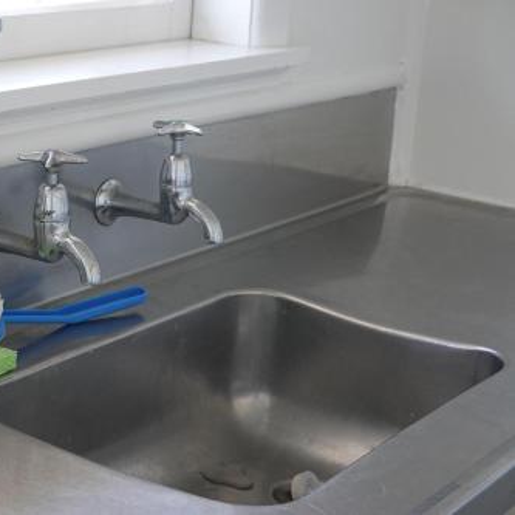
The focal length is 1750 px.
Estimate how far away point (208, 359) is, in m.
1.807
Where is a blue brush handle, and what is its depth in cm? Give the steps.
Pixel: (79, 308)
Endpoints: (3, 320), (146, 297)
Apparent span = sqrt((146 - 3)^2 + (320 - 297)^2) = 145 px
Real span ≈ 14.1 cm
Depth = focal length * real span / apparent span = 1750 * 14.1 / 145 = 170.2 cm
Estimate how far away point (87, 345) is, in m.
1.653
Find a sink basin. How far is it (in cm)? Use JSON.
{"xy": [238, 395], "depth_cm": 182.6}
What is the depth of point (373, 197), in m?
2.217
